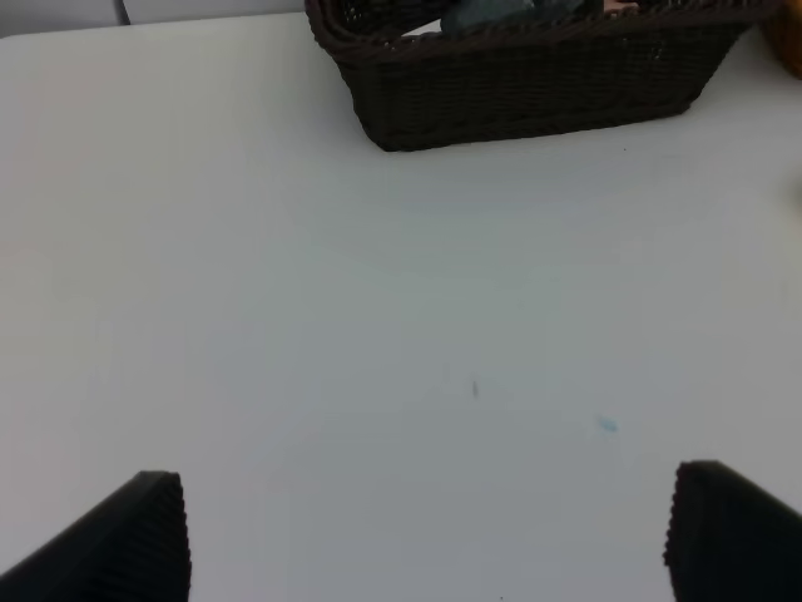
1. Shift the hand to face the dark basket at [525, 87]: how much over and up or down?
Right: 0.069 metres and up: 0.017 metres.
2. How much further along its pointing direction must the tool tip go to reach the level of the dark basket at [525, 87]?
~0.368 metres.
